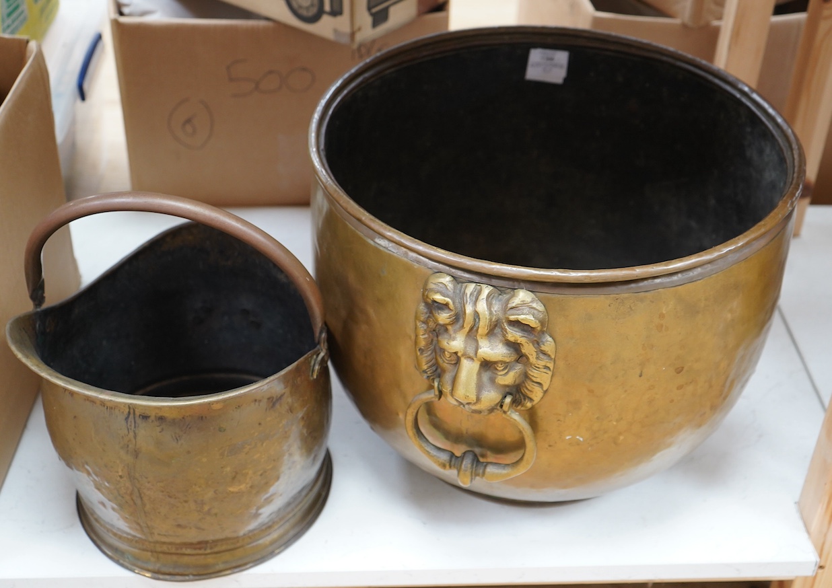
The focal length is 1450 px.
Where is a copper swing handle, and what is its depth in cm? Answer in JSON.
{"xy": [182, 212], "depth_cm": 116.0}
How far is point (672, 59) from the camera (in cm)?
140.8
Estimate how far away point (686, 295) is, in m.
1.104
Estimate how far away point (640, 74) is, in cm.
144.8
